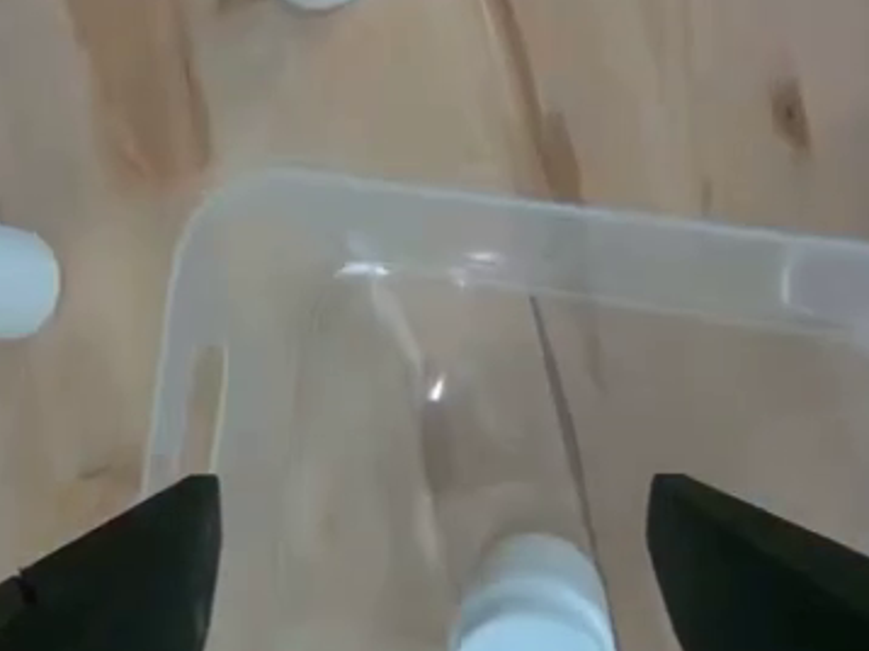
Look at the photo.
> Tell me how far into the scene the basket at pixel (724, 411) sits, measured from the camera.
23.5 centimetres
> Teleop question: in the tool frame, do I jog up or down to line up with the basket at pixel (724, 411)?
down
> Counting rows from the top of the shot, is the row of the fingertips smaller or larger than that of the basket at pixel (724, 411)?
larger
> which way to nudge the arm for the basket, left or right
right
